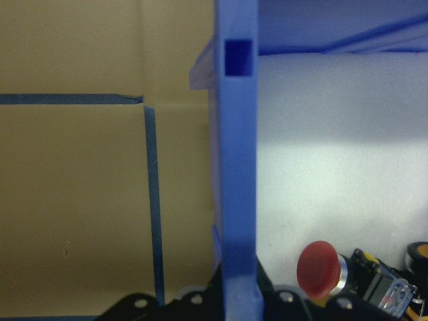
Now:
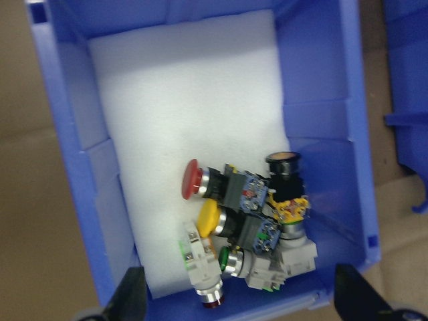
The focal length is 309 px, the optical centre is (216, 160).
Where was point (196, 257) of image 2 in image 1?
out of view
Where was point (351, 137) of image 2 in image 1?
out of view
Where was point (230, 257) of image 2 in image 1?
out of view
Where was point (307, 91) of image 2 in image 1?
out of view
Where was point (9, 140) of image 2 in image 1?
out of view
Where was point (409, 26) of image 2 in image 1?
out of view
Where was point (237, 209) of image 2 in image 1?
out of view
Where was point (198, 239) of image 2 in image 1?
out of view
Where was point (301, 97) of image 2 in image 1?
out of view
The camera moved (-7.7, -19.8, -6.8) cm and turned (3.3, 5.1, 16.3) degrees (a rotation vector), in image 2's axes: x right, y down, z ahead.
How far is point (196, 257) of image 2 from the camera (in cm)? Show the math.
Same point in image 1: out of view, so can't triangulate
Estimated depth ≈ 28.1 cm
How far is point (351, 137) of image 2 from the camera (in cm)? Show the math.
Same point in image 1: out of view, so can't triangulate
Estimated depth ≈ 21.6 cm
